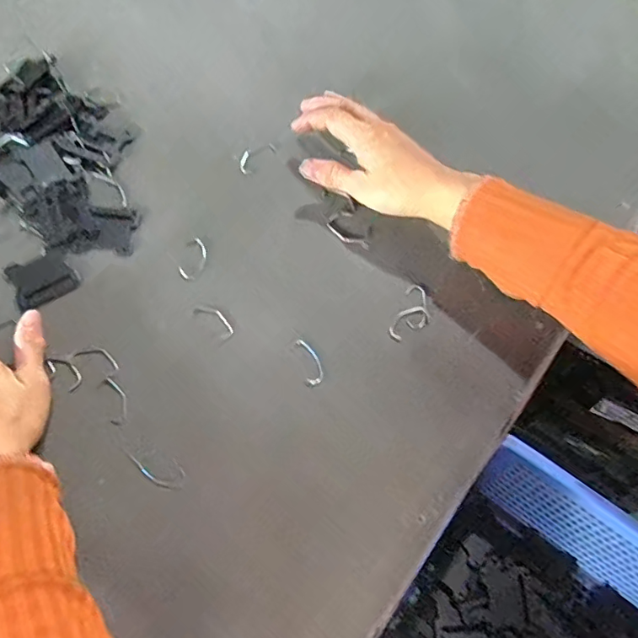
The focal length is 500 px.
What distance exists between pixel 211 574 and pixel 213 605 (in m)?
0.02

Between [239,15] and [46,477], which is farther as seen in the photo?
[239,15]

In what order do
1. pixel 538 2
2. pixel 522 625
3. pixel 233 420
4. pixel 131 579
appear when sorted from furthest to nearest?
pixel 538 2 > pixel 522 625 > pixel 233 420 > pixel 131 579

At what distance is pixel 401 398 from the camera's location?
14.60 inches

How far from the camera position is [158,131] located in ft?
1.56

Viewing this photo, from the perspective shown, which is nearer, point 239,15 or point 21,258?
point 21,258

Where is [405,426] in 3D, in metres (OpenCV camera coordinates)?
(0.064, 0.081, 0.362)

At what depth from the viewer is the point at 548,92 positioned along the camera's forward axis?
0.57m

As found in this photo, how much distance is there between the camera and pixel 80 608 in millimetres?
251

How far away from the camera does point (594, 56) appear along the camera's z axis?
535 mm

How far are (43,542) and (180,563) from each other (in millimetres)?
85

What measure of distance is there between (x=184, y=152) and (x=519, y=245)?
12.06 inches

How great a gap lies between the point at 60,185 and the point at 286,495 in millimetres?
323

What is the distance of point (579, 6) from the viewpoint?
0.56m

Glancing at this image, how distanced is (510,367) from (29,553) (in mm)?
342

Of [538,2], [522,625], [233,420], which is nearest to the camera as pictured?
[233,420]

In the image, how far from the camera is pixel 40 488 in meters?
0.29

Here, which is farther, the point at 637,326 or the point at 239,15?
the point at 239,15

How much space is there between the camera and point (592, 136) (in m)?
0.58

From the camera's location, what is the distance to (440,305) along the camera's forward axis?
1.328 feet

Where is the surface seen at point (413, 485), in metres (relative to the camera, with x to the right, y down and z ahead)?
(0.067, 0.118, 0.344)

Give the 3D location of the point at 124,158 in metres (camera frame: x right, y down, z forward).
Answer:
(-0.174, -0.141, 0.457)

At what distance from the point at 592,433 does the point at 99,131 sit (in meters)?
0.60
